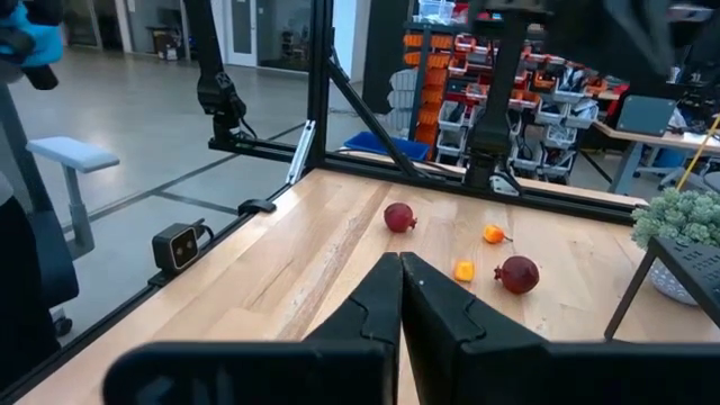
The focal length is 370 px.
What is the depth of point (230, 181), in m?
2.77
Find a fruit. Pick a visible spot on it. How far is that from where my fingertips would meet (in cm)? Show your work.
Where the fingertips would meet: at (397, 268), depth ≈ 10.9 cm
Fruit: at (519, 275), depth ≈ 46.7 cm
Forward = object depth - fingertip depth = 46.7 - 10.9 = 35.8 cm
Right of the fingertips ≈ 19.2 cm
Down from the fingertips ≈ 7.0 cm
Straight-line distance = √(forward² + right² + down²) = √(35.8² + 19.2² + 7.0²) = 41.2 cm
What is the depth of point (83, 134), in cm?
339.0
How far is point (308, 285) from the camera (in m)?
0.46
